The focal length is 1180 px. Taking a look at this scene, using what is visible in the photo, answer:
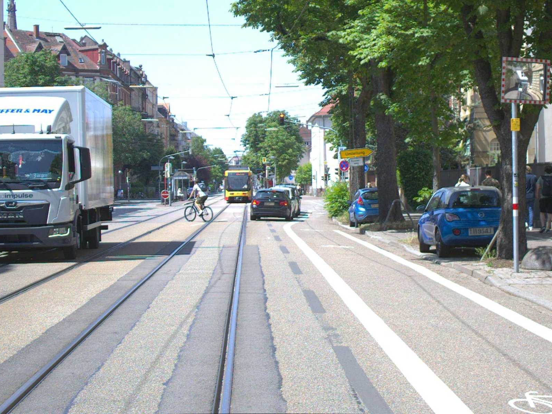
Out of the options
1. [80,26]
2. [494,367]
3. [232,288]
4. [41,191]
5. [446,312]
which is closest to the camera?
[494,367]

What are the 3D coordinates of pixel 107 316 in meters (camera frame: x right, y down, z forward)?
(-1.91, 1.23, 13.37)

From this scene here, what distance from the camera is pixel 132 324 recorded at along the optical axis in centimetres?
1255

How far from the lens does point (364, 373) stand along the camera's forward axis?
9334 mm

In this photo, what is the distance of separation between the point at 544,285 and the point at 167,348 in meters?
8.52

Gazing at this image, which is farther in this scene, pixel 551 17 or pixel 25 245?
pixel 25 245

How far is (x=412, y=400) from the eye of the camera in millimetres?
8300

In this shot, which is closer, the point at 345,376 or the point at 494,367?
the point at 345,376

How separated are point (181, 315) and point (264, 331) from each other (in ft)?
5.15

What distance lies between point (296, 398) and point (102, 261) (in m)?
14.7

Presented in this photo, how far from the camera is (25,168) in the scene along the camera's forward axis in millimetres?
23756

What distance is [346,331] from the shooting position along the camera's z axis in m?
12.0

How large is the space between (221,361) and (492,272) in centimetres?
1021

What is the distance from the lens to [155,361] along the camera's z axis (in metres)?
9.94

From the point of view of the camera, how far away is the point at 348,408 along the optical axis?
801cm

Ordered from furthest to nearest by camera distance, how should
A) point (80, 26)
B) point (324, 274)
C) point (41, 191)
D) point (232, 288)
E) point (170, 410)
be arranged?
1. point (80, 26)
2. point (41, 191)
3. point (324, 274)
4. point (232, 288)
5. point (170, 410)

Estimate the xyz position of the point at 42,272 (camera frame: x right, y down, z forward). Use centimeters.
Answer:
(-393, 110, 1987)

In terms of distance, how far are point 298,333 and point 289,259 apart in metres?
11.3

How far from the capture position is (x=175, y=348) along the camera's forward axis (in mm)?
10674

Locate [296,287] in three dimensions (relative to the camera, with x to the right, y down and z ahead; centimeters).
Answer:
(30, 115, 1703)

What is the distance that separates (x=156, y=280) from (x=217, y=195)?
31.7 metres

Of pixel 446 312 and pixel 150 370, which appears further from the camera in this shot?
pixel 446 312

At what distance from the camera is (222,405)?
320 inches
